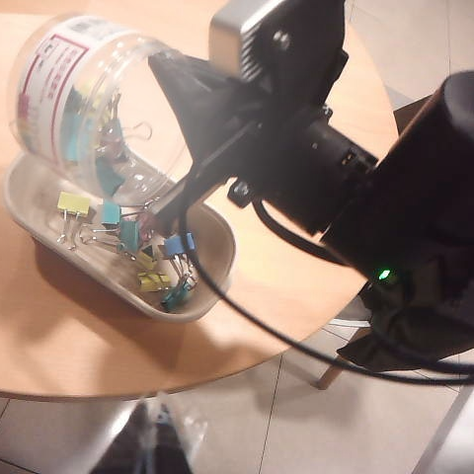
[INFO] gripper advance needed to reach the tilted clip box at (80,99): 18.4 cm
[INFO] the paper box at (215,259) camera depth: 38.1 cm
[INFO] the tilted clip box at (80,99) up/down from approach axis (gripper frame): Up by 2.7 cm
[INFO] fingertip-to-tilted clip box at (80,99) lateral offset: Left by 5.3 cm
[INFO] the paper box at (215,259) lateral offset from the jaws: Right by 2.7 cm
